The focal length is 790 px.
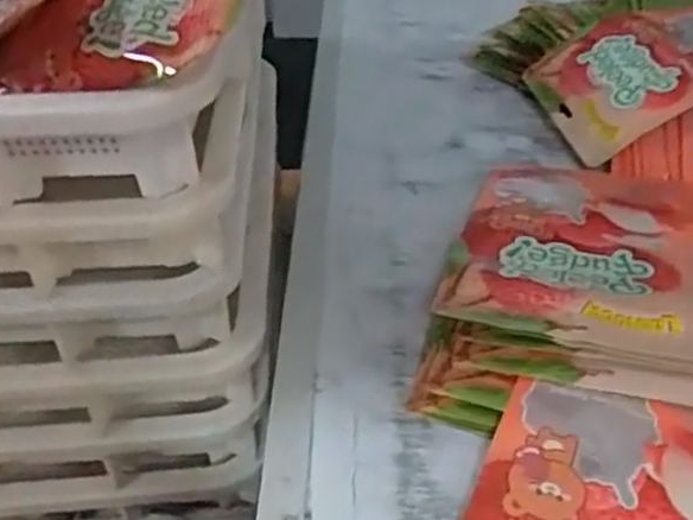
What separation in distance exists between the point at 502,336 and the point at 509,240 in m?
0.095

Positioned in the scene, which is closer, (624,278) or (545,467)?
(545,467)

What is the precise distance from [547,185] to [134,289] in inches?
12.06

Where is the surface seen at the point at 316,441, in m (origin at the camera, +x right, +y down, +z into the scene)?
(-0.017, 0.104, 0.454)

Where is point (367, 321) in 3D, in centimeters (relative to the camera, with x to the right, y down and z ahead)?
(1.4, 4.2, 53.9)

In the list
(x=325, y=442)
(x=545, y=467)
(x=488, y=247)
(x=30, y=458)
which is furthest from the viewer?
(x=30, y=458)

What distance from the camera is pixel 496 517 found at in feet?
1.306

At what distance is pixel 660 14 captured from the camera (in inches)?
29.47

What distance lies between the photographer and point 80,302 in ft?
1.591

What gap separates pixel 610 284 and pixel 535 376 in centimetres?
8.7

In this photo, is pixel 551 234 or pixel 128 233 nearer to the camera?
pixel 128 233

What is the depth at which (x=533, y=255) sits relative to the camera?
515 millimetres

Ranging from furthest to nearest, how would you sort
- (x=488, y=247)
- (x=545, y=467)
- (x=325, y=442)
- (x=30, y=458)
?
(x=30, y=458) → (x=488, y=247) → (x=325, y=442) → (x=545, y=467)

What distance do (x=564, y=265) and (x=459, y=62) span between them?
1.346ft

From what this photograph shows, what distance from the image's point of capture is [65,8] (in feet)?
1.493

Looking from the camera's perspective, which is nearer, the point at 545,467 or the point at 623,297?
the point at 545,467

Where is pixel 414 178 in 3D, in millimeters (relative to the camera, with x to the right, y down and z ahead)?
(58, -69, 670)

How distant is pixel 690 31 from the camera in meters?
0.723

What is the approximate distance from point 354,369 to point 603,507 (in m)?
0.176

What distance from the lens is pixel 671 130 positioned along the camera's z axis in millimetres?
624

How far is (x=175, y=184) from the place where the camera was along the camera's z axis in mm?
445

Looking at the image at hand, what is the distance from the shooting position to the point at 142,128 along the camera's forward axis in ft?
1.328

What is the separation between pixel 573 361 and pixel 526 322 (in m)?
0.036
